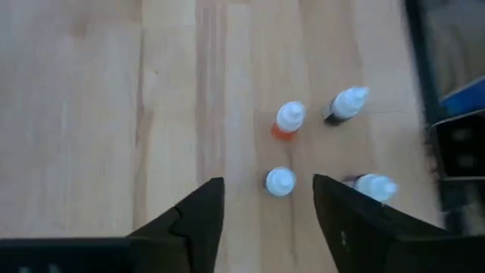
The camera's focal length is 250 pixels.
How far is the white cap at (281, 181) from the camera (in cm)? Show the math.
Real span ≈ 1.9 cm
Opposite edges: (281, 167), (281, 196)
Span in pixels = 196 − 167 = 29 px
Depth = focal length × real span / span in pixels = 250 × 1.9 / 29 = 16.4 cm
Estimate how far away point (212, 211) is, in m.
0.081
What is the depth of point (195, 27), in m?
0.215
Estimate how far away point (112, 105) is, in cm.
20.0
